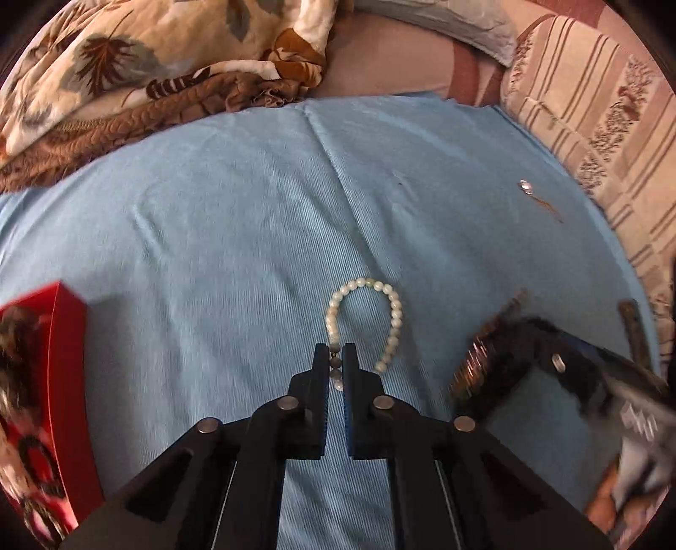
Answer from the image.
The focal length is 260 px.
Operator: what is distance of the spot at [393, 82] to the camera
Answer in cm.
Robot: The camera is 32.9 cm from the spot at [393, 82].
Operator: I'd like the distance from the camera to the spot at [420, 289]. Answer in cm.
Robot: 16.5 cm.
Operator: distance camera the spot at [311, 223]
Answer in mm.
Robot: Depth: 180 mm.
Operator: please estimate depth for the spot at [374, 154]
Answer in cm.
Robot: I'd estimate 23.2 cm.
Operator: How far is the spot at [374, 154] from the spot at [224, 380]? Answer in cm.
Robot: About 23.1 cm.
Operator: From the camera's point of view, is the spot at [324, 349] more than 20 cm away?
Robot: No
